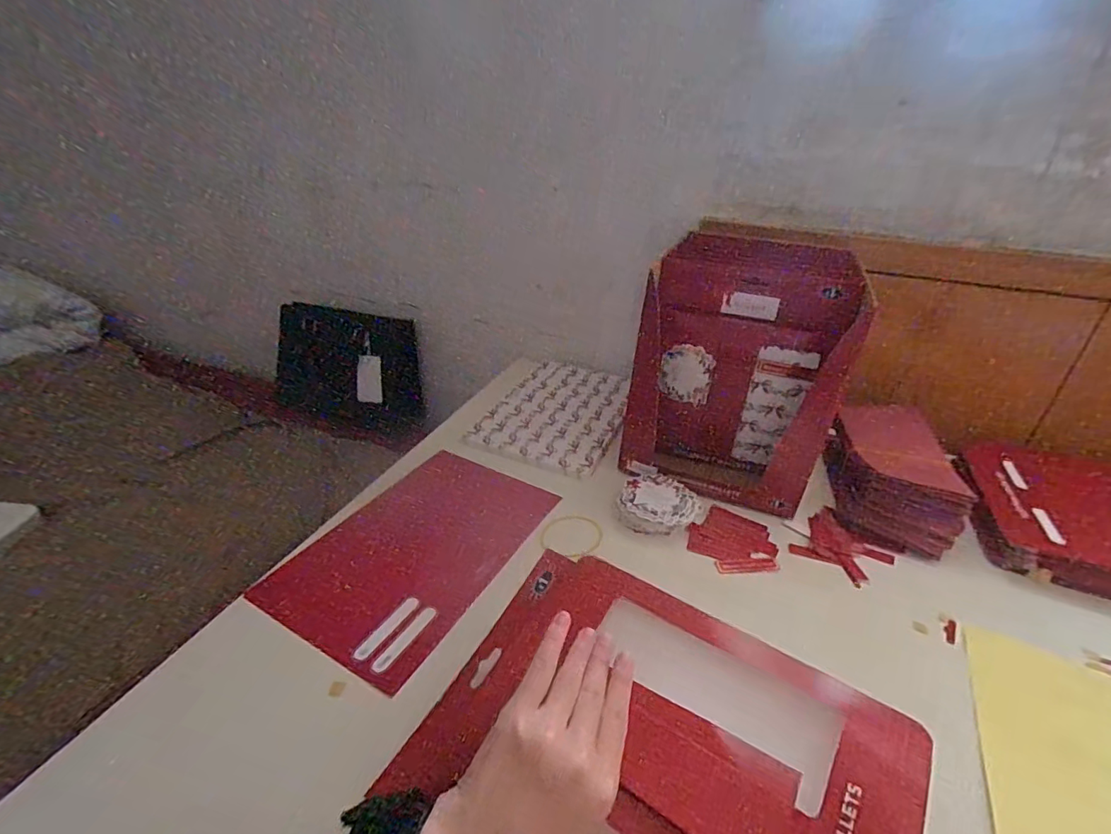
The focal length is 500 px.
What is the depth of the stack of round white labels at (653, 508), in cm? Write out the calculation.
Endpoints: (616, 504), (701, 504)
Real size ≈ 9.0 cm
Apparent size = 701 − 616 = 85 px
Depth = focal length × real size ÷ apparent size = 500 × 9.0 ÷ 85 = 52.9 cm
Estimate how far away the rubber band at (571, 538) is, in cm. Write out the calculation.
Endpoints: (540, 538), (602, 538)
Real size ≈ 6.3 cm
Apparent size = 602 − 540 = 62 px
Depth = focal length × real size ÷ apparent size = 500 × 6.3 ÷ 62 = 50.8 cm
